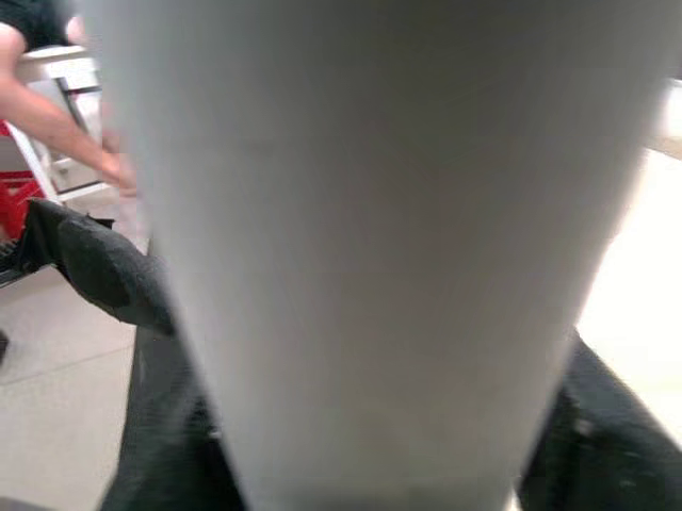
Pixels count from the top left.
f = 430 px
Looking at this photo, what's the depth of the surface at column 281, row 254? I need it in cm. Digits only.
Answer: 4.7
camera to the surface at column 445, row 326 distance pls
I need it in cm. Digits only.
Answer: 5.0
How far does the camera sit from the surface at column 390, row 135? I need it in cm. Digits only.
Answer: 3.9
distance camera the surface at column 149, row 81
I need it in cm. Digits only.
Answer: 4.3
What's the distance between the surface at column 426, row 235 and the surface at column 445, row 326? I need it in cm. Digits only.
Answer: 1.2
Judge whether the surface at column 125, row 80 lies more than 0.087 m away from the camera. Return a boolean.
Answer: false
